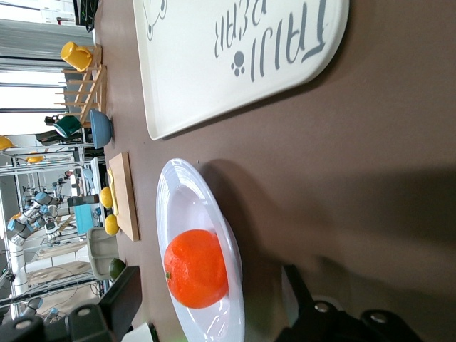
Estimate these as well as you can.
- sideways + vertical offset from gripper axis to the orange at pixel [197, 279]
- 0.7 inches to the left, 1.6 inches down
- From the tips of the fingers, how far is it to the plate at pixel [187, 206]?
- approx. 6.8 inches
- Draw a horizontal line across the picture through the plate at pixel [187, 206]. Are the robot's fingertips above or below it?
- below
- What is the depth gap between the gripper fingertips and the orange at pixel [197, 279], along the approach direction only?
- approx. 2.8 inches
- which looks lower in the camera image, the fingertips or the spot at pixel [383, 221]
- the fingertips
